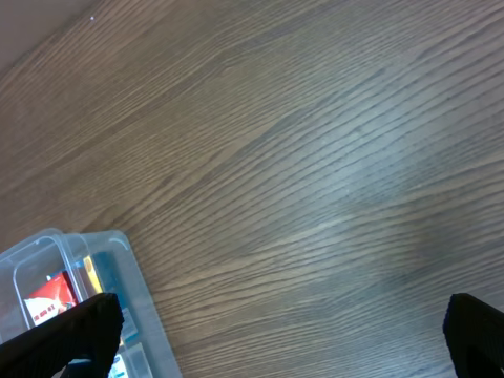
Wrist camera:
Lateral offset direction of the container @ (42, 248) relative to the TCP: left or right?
Going by the photo, left.

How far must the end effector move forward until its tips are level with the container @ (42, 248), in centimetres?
It's 24.5 centimetres.

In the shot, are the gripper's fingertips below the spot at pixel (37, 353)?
No.

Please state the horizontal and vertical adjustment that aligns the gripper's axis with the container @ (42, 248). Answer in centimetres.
Move the gripper 26.8 centimetres to the left and 15.0 centimetres down.

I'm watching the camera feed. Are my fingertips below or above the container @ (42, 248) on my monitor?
In the frame, the fingertips are below the container @ (42, 248).

